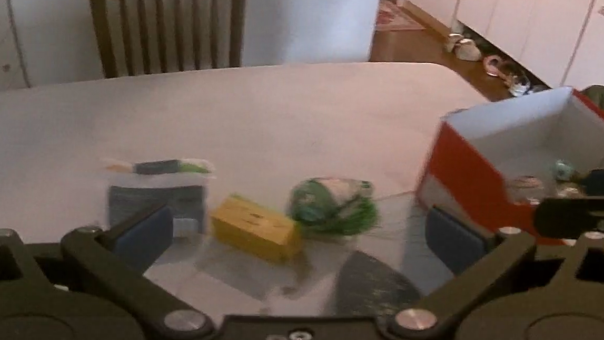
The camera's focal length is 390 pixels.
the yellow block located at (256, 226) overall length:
88 millimetres
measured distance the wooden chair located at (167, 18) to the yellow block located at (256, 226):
832 millimetres
